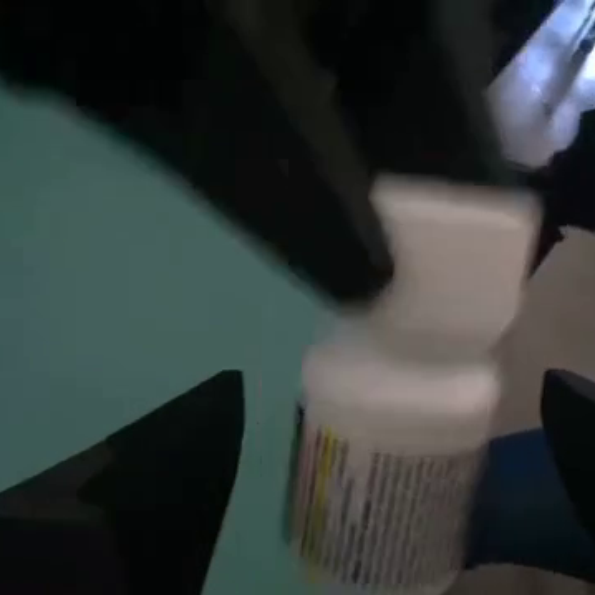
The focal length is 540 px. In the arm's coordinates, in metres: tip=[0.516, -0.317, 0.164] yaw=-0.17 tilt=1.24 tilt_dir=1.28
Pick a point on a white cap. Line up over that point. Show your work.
White cap: at (461, 226)
Going straight down, the gripper lands at: (395, 396)
Gap right in the image ≈ -0.006 m, ignoring height (the point only appears right of the landing spot because of the viewpoint)
Gap up in the image ≈ -0.004 m
Image right, in the arm's axes = (cos(yaw), sin(yaw)) = (cos(-0.17), sin(-0.17)) = (0.986, -0.169)
Image up, in the arm's axes = (-sin(yaw), cos(yaw)) = (0.169, 0.986)
Move = gap right · image right + gap up · image up = -0.006 · (0.986, -0.169) + (-0.004) · (0.169, 0.986) = (-0.007, -0.003) m
Goal = tip + move = (0.516, -0.317) + (-0.007, -0.003) = (0.509, -0.320) m
Distance to move = √((-0.007)² + (-0.003)²) = 0.008 m
Lined up before the move (within 0.02 m)? 0.008 < 0.02, so yes
